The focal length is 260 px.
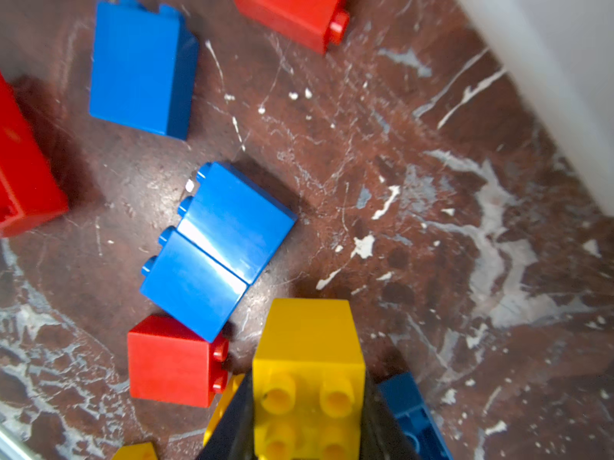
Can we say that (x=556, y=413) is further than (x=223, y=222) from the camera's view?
Yes

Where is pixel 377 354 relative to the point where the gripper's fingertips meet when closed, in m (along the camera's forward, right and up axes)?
(0.032, 0.036, -0.006)

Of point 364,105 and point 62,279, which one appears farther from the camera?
point 62,279

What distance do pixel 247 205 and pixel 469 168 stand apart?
3.65 inches

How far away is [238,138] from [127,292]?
0.299ft

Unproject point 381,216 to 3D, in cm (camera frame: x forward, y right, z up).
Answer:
(11.5, 3.3, 0.5)

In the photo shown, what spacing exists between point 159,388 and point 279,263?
0.254 feet

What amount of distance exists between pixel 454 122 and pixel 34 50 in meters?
0.183

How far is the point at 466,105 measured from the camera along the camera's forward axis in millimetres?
105

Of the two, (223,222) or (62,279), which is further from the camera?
(62,279)

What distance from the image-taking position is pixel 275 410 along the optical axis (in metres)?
0.073

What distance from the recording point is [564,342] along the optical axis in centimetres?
11.9

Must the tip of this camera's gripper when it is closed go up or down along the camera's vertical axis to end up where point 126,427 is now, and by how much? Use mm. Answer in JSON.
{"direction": "down", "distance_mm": 53}

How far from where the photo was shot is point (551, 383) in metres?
0.123

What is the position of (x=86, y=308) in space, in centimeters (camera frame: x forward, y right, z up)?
(13.2, -11.3, -3.8)

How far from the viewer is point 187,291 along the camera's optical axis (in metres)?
0.110

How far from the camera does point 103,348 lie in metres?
0.136

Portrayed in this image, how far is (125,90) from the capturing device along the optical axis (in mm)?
98

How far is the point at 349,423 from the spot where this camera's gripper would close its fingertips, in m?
0.025

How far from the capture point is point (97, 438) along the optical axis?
0.479ft

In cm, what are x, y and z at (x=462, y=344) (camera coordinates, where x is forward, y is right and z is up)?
(12.2, 7.3, -5.0)

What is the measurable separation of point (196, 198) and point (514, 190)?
5.14 inches

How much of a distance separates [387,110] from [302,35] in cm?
4.2

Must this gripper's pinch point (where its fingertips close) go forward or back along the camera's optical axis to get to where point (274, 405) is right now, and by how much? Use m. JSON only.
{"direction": "back", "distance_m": 0.021}

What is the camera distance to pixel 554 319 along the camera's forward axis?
11.8 centimetres
